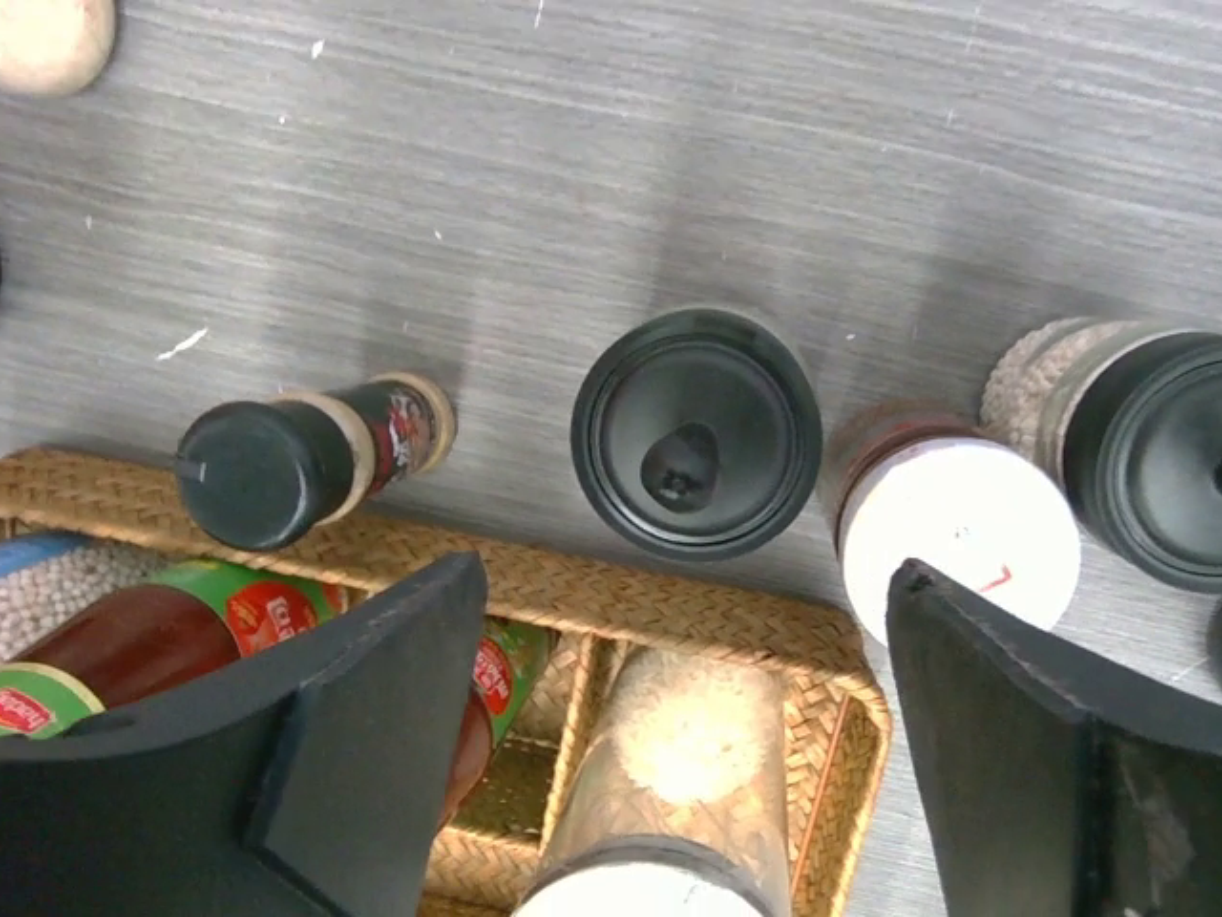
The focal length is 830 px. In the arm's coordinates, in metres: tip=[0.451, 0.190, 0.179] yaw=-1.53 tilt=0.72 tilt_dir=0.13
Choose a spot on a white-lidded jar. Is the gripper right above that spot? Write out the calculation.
White-lidded jar: at (938, 497)
Where the gripper would land: (697, 510)
Offset right in the picture ≈ 0.060 m
Offset up in the picture ≈ 0.001 m
Picture right, in the arm's axes = (cos(yaw), sin(yaw)) = (cos(-1.53), sin(-1.53)) = (0.041, -0.999)
Picture up, in the arm's axes = (-sin(yaw), cos(yaw)) = (0.999, 0.041)
Move = offset right * picture right + offset up * picture up = 0.060 * (0.041, -0.999) + 0.001 * (0.999, 0.041) = (0.003, -0.060) m
Target = tip + move = (0.451, 0.190) + (0.003, -0.060) = (0.454, 0.130) m
Length of the move = sqrt(0.003^2 + (-0.060)^2) = 0.060 m
Lined up (within 0.02 m)? 0.060 >= 0.02, so no
